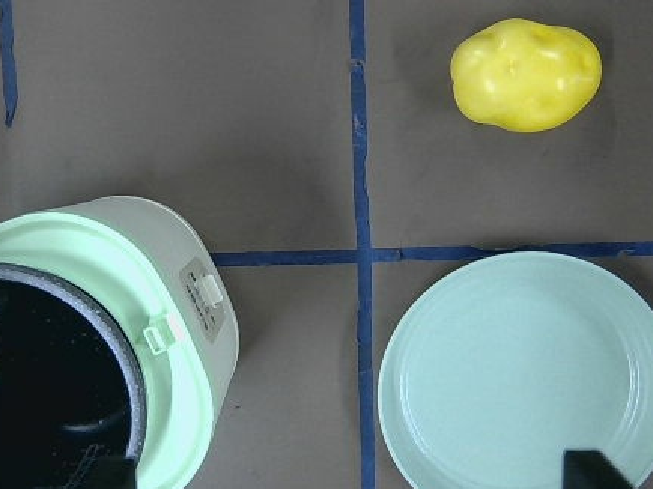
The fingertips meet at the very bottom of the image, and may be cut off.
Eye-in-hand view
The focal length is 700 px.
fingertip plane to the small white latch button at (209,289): 26 centimetres
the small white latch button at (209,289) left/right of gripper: Left
